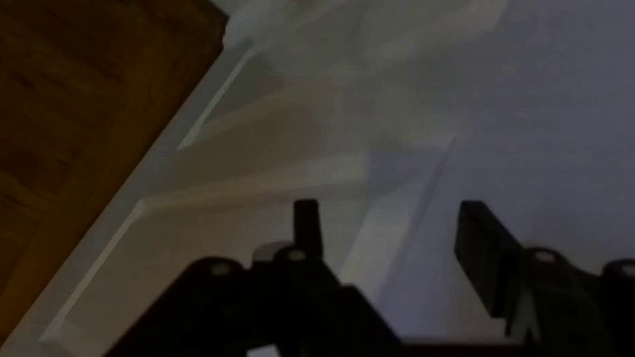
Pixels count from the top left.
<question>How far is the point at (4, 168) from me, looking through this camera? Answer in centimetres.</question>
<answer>88.0 centimetres</answer>
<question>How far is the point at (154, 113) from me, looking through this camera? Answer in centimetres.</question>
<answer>105.9 centimetres</answer>
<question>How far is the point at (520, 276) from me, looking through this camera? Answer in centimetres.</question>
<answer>12.0 centimetres</answer>
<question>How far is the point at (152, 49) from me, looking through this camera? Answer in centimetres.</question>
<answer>106.8 centimetres</answer>
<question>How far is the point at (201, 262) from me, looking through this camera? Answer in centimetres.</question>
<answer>11.7 centimetres</answer>
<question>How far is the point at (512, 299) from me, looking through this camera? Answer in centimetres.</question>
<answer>13.1 centimetres</answer>
